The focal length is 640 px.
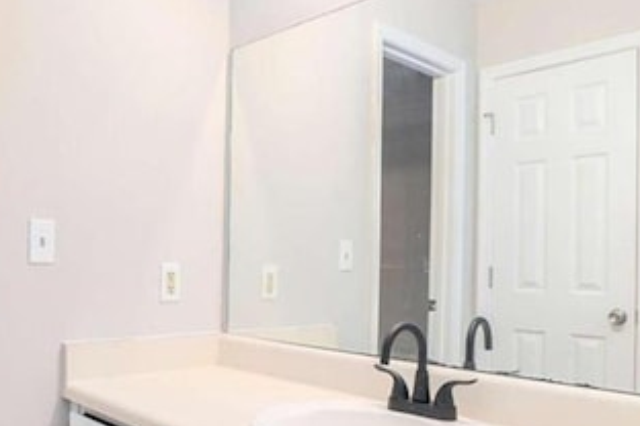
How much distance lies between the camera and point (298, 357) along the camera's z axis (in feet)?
5.63

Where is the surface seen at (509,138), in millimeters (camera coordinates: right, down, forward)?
(398, -156, 1503)

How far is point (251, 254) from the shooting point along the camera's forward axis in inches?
76.8

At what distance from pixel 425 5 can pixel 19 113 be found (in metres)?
1.02

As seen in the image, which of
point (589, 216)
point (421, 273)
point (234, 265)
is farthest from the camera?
point (234, 265)

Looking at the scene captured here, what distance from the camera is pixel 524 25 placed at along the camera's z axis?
1.50 metres

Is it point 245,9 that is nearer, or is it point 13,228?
point 13,228

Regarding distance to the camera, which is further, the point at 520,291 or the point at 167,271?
the point at 167,271

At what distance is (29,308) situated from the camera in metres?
1.49

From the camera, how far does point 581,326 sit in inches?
53.5

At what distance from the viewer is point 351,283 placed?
179 centimetres

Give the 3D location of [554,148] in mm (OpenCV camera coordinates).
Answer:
(468, -126, 1438)

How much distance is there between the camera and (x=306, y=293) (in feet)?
6.12

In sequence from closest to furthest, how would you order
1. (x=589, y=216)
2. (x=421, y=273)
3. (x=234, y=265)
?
(x=589, y=216), (x=421, y=273), (x=234, y=265)

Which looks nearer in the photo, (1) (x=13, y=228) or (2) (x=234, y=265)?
(1) (x=13, y=228)

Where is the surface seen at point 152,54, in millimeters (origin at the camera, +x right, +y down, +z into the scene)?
(-480, -451, 1807)

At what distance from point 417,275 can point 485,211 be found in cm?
23

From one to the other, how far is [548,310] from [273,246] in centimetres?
81

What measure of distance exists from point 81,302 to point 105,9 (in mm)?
791

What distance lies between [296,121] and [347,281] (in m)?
0.51

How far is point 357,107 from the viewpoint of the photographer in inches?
73.1

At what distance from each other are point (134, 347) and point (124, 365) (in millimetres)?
58

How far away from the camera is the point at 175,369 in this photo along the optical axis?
1.77m
